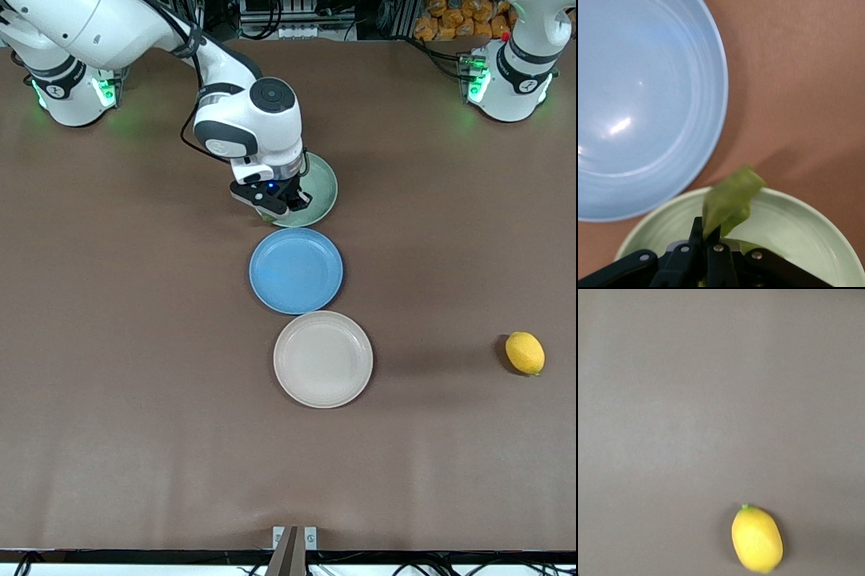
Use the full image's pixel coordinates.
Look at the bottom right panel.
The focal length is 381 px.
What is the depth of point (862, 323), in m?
0.536
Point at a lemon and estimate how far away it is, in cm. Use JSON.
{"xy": [755, 541], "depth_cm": 48.6}
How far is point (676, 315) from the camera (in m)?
0.565
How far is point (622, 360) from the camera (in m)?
0.571
